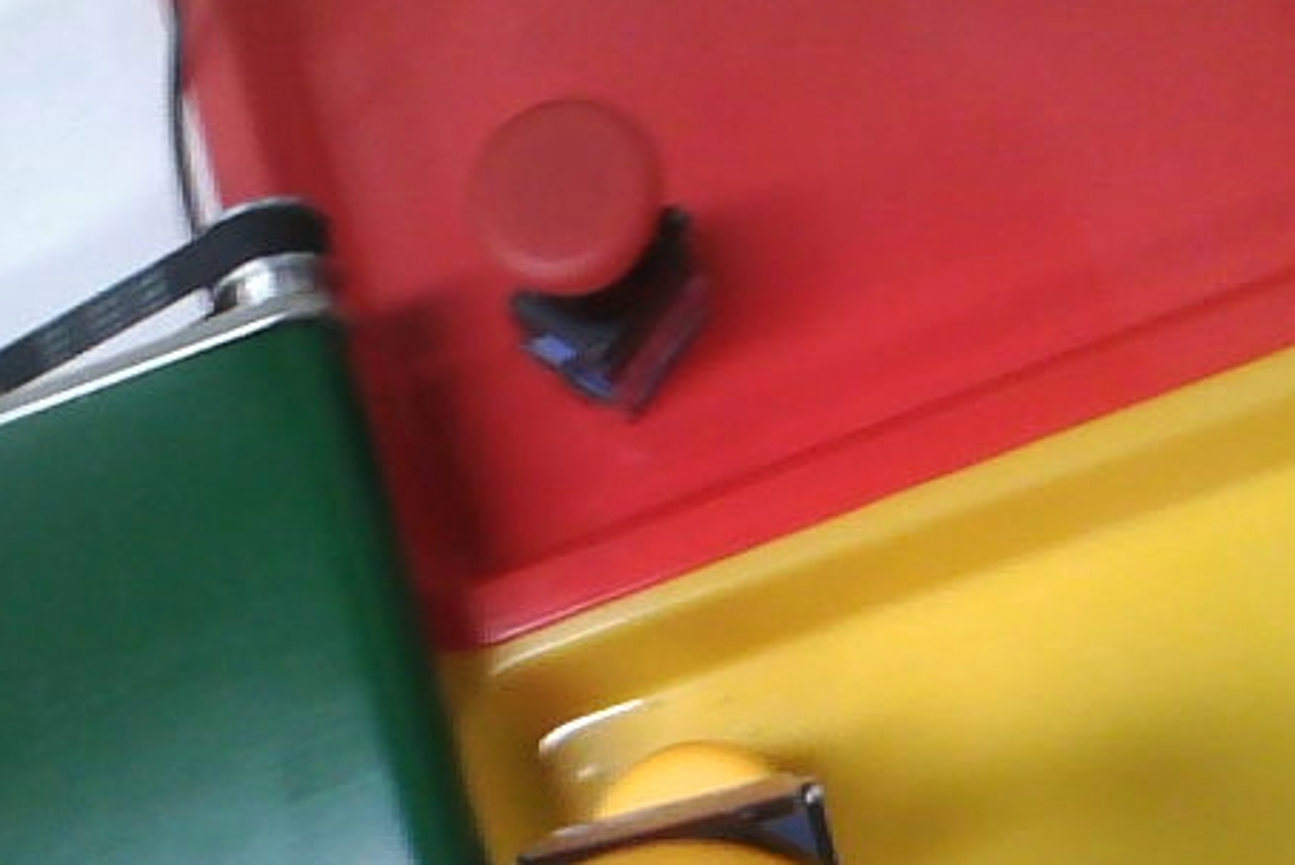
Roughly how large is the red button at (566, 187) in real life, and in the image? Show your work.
True size: about 3.8 cm
Edge pixels: (566, 101), (566, 292)
Size in the image = 292 - 101 = 191 px
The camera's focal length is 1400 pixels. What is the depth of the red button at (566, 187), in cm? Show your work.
Depth = focal length * true size / size in the image = 1400 * 3.8 / 191 = 27.9 cm
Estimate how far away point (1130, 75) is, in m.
0.343
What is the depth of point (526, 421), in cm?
34.5
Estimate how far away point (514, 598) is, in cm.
31.0
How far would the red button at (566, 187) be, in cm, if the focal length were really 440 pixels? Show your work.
Depth = focal length * true size / size in the image = 440 * 3.8 / 191 = 8.8 cm
